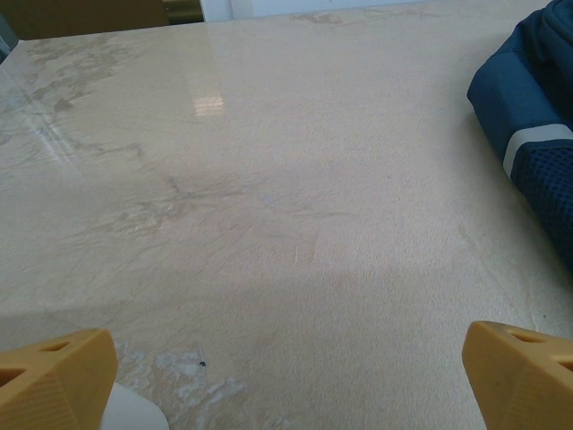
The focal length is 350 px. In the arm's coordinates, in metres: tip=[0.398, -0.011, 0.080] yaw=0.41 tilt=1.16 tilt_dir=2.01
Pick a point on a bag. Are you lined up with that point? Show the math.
Bag: at (537, 134)
Going straight down, the gripper lands at: (299, 403)
Error right in the image ≈ 0.125 m
Error up in the image ≈ 0.114 m
Image right, in the arm's axes = (cos(yaw), sin(yaw)) = (cos(0.41), sin(0.41)) = (0.917, 0.399)
Image up, in the arm's axes = (-sin(yaw), cos(yaw)) = (-0.399, 0.917)
Move = error right × image right + error up × image up = 0.125 × (0.917, 0.399) + 0.114 × (-0.399, 0.917) = (0.069, 0.154) m
Target = tip + move = (0.398, -0.011) + (0.069, 0.154) = (0.467, 0.143) m
Distance to move = √(0.069² + 0.154²) = 0.169 m
Lined up (within 0.02 m)? 0.169 ≥ 0.02, so no
